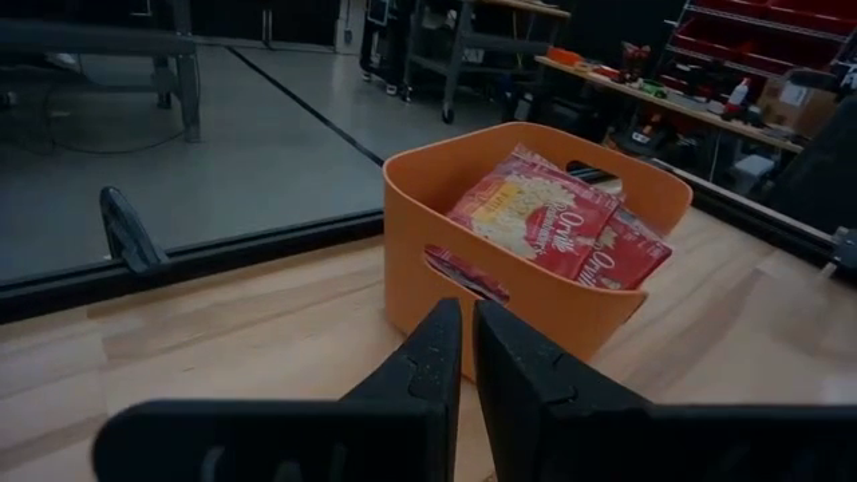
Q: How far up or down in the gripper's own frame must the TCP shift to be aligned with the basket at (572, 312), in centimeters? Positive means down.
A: 5.7
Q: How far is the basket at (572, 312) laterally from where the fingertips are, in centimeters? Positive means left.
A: -6.5
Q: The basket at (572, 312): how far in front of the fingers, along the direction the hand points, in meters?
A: 0.108
